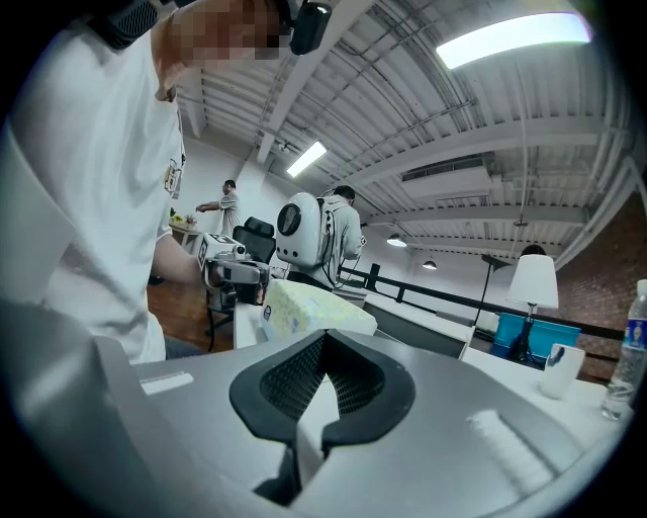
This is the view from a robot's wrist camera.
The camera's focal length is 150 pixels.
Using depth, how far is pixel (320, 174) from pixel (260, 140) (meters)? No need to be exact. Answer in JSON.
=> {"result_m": 1.6}
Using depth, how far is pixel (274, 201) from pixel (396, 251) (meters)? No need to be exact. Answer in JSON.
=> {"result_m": 4.1}
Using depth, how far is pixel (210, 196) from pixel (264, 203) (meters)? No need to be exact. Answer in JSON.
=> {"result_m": 1.2}
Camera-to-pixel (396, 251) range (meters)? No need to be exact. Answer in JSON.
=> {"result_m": 4.9}
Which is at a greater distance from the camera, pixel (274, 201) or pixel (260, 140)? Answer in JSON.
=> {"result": "pixel (274, 201)"}
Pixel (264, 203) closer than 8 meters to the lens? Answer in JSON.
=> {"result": true}
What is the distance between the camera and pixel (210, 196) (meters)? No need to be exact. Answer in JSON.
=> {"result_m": 2.7}
